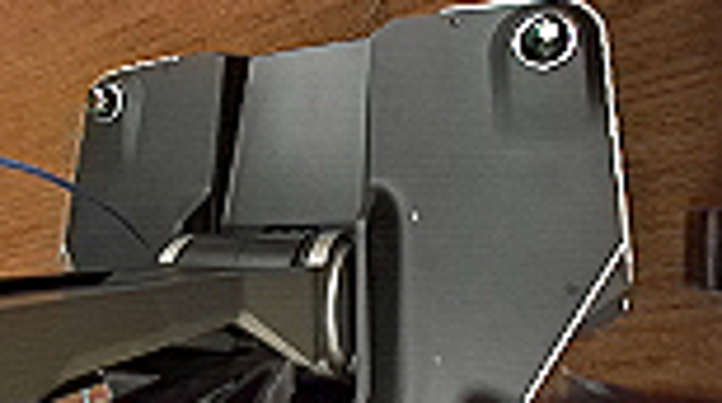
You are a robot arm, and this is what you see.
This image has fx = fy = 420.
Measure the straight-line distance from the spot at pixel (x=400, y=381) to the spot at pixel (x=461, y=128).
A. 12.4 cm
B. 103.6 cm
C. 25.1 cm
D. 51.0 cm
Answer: C.
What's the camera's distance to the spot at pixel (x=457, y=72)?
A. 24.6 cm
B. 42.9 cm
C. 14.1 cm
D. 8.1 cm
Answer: B.
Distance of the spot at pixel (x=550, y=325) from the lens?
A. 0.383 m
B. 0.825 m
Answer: A.
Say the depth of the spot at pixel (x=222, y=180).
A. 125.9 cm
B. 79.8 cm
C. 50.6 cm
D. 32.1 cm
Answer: C.
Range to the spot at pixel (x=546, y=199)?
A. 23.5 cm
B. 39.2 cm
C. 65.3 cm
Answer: B.
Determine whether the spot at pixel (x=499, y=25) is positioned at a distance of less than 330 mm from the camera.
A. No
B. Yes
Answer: A.
